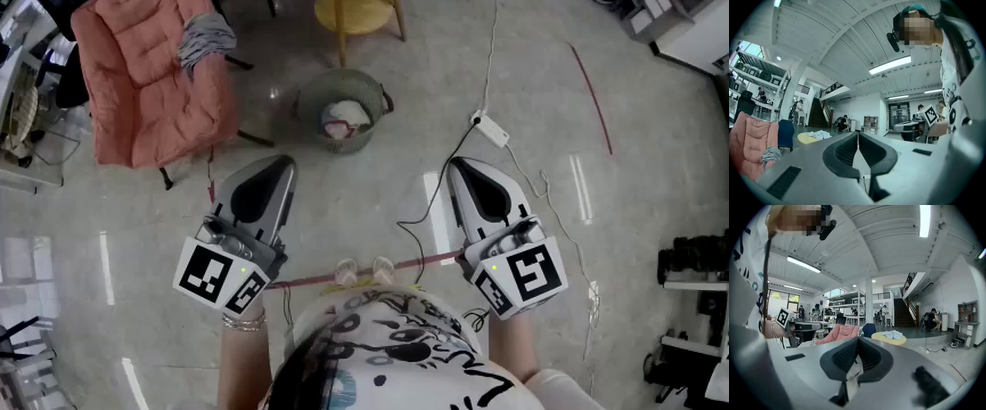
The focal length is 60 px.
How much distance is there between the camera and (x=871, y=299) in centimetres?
226.3

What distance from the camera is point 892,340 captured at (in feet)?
2.56

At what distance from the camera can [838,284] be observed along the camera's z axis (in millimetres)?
3219

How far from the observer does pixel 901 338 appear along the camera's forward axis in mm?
781

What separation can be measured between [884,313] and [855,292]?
3191 mm

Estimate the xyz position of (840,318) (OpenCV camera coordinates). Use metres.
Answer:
(-0.659, 0.402, 2.003)

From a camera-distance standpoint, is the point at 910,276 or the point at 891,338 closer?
the point at 891,338

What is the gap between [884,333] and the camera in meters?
1.06

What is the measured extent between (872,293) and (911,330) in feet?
8.63

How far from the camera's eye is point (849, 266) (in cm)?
208.0

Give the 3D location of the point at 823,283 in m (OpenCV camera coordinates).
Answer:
(-2.232, -1.425, 3.279)

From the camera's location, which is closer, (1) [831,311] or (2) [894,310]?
(1) [831,311]

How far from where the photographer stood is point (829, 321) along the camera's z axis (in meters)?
2.81

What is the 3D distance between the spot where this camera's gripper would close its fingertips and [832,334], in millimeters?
1388

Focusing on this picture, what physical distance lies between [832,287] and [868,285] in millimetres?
2379

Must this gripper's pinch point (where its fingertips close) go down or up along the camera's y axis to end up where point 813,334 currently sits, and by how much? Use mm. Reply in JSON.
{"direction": "down", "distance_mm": 72}

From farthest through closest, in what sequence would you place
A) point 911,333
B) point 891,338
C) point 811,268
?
point 911,333, point 811,268, point 891,338

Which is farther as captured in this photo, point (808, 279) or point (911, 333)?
point (808, 279)

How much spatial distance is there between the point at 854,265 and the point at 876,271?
849mm

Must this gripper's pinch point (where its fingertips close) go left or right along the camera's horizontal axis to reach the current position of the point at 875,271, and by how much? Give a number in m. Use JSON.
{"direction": "right", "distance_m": 0.668}

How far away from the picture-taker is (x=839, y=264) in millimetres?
1955

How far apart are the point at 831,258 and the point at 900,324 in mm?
5132

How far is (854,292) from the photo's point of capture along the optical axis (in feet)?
6.63

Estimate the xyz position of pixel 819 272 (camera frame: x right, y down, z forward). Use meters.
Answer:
(-1.405, -1.215, 1.740)

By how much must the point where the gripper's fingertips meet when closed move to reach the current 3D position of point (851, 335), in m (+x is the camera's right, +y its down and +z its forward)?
(-0.147, 0.538, 1.065)

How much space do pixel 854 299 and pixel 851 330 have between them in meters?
1.16

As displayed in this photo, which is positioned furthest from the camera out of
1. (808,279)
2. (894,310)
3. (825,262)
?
(894,310)
